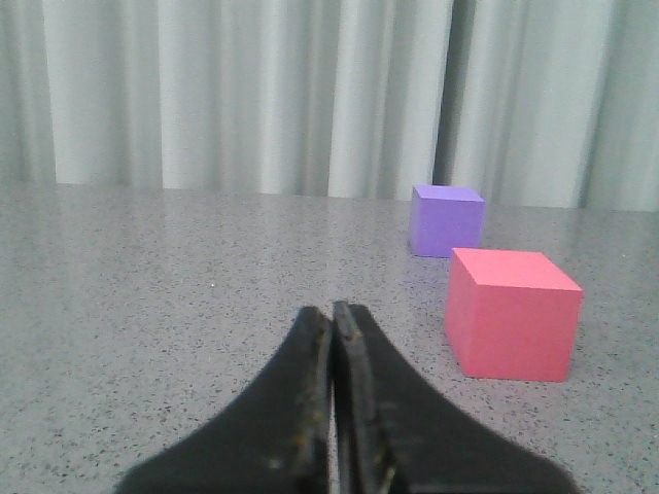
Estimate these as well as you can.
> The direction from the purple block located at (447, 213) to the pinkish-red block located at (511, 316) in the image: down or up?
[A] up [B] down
B
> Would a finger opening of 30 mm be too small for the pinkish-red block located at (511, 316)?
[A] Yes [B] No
A
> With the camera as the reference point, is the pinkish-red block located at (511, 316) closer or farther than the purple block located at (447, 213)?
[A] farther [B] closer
B
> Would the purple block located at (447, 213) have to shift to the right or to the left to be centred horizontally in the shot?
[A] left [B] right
A
